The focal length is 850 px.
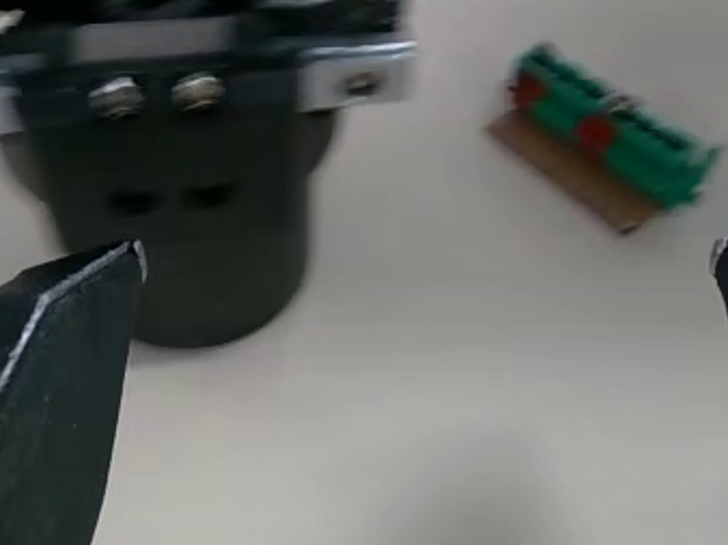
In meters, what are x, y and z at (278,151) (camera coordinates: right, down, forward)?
(-0.012, -0.017, 0.121)

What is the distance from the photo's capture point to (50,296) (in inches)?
3.05

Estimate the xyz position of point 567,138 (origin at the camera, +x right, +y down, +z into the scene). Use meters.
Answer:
(0.045, -0.030, 0.186)

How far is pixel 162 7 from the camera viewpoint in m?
0.115

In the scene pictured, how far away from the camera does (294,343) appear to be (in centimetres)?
15.5

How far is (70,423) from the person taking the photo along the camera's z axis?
7.8 centimetres

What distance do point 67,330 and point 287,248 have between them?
0.070 meters

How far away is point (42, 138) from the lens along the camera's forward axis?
111 millimetres

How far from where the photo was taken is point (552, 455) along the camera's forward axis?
0.143 m

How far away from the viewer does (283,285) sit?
155 millimetres

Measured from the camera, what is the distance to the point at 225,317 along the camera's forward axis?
151 millimetres

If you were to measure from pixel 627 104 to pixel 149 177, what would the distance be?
10.8cm

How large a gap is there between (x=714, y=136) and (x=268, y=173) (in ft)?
0.392

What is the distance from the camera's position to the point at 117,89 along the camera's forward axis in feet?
0.344

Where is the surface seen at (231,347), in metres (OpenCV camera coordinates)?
(-0.024, 0.013, 0.154)
